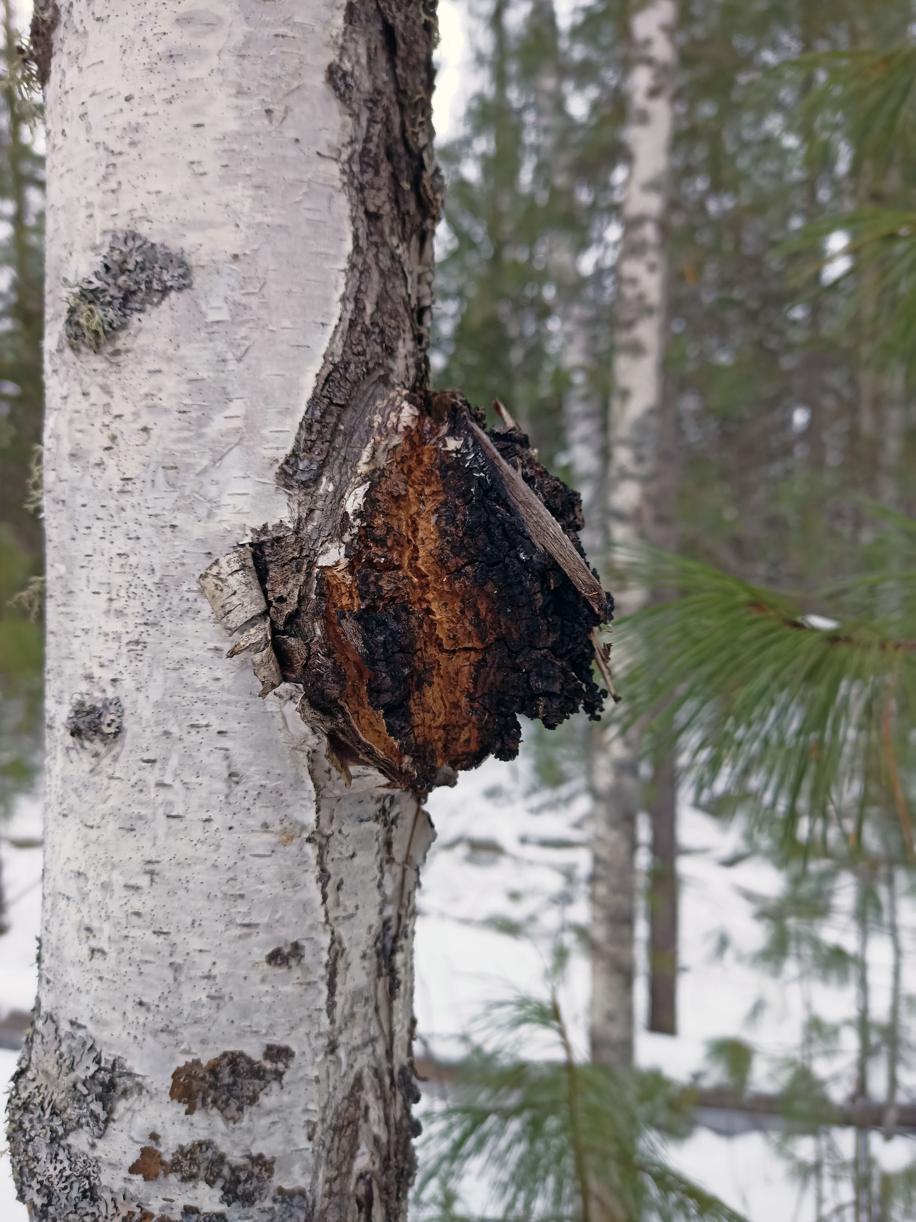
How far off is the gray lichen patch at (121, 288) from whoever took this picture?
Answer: roughly 462 mm
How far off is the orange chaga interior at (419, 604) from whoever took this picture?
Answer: roughly 466 mm
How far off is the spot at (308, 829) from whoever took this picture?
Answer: roughly 469 mm
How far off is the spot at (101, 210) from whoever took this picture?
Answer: roughly 471 mm
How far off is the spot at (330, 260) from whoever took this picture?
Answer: roughly 475 mm
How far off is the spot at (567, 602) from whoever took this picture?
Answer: roughly 496 mm
